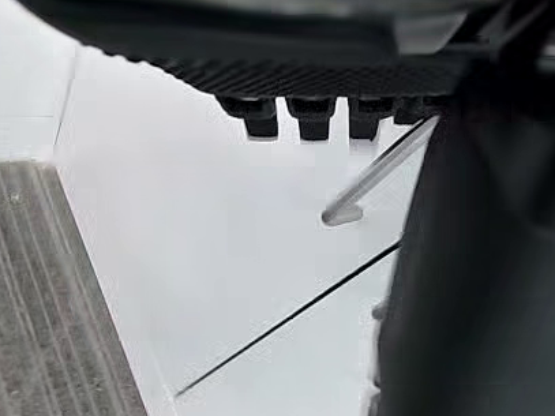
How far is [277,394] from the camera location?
14.33 inches

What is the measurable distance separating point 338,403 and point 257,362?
0.098m

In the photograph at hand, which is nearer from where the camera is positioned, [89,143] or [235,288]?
[235,288]

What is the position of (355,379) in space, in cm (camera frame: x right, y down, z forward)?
(5.6, 12.1, 28.7)

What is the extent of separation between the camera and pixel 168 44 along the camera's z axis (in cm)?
5.8

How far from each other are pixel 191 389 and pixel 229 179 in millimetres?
273

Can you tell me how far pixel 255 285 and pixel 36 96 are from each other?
44.6 cm

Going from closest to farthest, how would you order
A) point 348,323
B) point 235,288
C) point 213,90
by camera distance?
point 213,90
point 348,323
point 235,288

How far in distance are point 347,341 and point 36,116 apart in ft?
1.860

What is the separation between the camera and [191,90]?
38.3 centimetres

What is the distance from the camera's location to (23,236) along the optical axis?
0.649m

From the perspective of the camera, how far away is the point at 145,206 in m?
0.500

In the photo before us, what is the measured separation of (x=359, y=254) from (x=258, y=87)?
7.95 inches

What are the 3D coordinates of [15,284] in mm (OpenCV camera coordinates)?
(-350, 103, 614)

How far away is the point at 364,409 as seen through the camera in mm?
285

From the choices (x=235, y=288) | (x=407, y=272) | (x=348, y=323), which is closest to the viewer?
(x=407, y=272)

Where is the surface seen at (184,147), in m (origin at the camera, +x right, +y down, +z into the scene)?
(-0.087, -0.058, 0.409)

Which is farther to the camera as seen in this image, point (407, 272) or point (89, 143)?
point (89, 143)

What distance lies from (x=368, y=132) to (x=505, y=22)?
0.132 metres

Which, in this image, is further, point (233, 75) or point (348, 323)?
point (348, 323)

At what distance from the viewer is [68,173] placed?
679 millimetres

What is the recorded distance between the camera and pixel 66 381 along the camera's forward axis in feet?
1.923

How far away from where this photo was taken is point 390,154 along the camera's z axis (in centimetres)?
21.9
